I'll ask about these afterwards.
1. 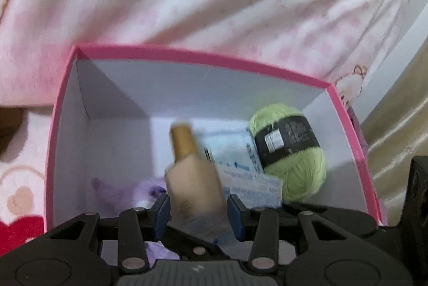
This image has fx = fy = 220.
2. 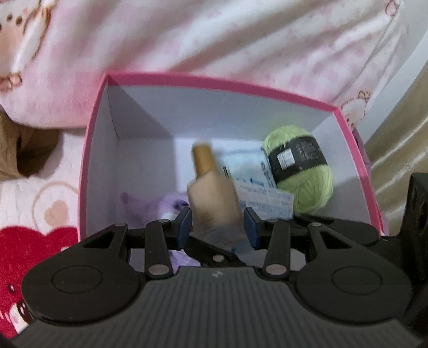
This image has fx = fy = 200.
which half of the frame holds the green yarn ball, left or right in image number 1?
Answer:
right
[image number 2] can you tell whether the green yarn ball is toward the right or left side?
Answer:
right
